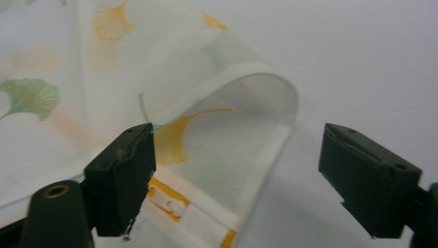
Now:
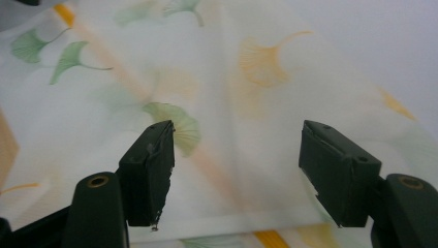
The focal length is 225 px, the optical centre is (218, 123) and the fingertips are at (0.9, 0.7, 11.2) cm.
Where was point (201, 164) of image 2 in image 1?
[59, 122]
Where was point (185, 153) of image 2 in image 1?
[42, 116]
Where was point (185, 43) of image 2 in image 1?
[47, 24]
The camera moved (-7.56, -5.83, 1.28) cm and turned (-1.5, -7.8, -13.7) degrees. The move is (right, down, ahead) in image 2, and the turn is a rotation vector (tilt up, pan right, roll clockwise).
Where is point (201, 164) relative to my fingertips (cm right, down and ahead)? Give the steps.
In image 1: (59, 122)
Lens distortion: small
Without the rotation = (59, 122) rotated by (1.5, 7.8, 13.7) degrees = (105, 85)
Disparity in x = 105 - 201 = -96 px
Pixels from centre = 105 - 218 = -113 px
Depth = (focal length · move right - pixels from centre · move ahead) / disparity = (225 · (-7.56) - (-113) · 1.28) / (-96) = (-1701 - (-144.64)) / (-96) = -1556.36 / (-96) = 16.2 cm
Right of the camera = (x - centre x) · depth / focal length = (201 - 218) · 16.2 / 225 = -1.2 cm
Down from the camera = (y - centre y) · depth / focal length = (164 - 123) · 16.2 / 225 = 3.0 cm
Offset = (right, down, depth) - fingertips = (-1.2, 3.0, 16.2) - (0.9, 0.7, 11.2) = (-2.1, 2.3, 5.0) cm
Would the fingertips close on that exact spot? no
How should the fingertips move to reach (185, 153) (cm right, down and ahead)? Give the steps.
In image 1: (42, 116)
Lens distortion: small
Without the rotation = (42, 116) rotated by (1.5, 7.8, 13.7) degrees = (93, 76)
Disparity in x = 93 - 185 = -92 px
Pixels from centre = 93 - 218 = -125 px
Depth = (focal length · move right - pixels from centre · move ahead) / disparity = (225 · (-7.56) - (-125) · 1.28) / (-92) = (-1701 - (-160)) / (-92) = -1541 / (-92) = 16.8 cm
Right of the camera = (x - centre x) · depth / focal length = (185 - 218) · 16.8 / 225 = -2.5 cm
Down from the camera = (y - centre y) · depth / focal length = (153 - 123) · 16.8 / 225 = 2.2 cm
Offset = (right, down, depth) - fingertips = (-2.5, 2.2, 16.8) - (0.9, 0.7, 11.2) = (-3.4, 1.5, 5.6) cm
Would the fingertips close on that exact spot? no
